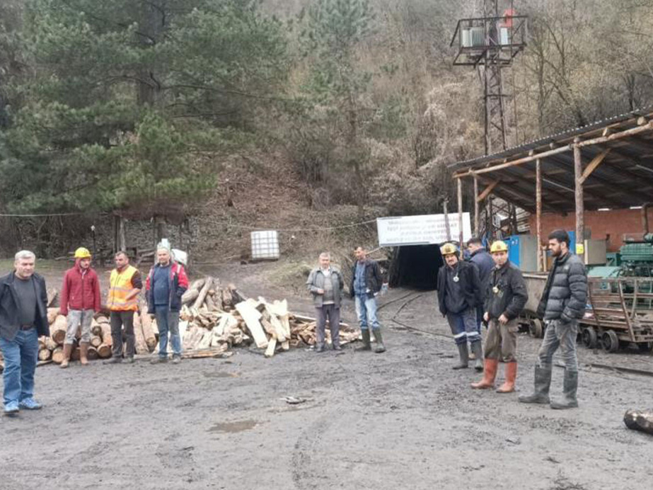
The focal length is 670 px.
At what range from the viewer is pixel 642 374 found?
9566mm

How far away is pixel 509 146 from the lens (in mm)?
29097

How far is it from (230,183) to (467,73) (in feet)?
47.3

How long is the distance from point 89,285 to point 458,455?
8.10 metres

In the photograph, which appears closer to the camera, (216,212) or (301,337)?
(301,337)

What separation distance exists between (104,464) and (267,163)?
32537mm

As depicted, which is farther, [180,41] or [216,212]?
[216,212]

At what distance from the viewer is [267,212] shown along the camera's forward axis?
1404 inches

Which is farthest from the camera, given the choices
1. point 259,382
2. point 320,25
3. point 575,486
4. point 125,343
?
point 320,25

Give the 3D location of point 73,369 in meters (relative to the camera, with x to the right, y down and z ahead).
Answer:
(-4.33, 2.13, 11.77)

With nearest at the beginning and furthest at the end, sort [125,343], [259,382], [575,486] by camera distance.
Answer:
1. [575,486]
2. [259,382]
3. [125,343]

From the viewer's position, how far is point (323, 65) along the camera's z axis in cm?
3047

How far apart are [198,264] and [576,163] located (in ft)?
56.9

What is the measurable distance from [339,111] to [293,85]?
94.3 inches

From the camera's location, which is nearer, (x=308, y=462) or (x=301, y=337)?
(x=308, y=462)

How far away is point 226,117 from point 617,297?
16.9 meters

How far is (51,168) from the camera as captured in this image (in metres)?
24.4

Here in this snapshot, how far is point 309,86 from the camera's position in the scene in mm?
25836

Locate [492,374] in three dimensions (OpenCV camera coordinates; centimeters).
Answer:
(214, 166, 855)

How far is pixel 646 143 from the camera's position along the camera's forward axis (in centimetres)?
1553

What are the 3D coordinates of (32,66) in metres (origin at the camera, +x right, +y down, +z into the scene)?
(-11.03, -6.70, 25.95)

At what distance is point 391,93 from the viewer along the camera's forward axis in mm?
34993

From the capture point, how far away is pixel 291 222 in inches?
1336
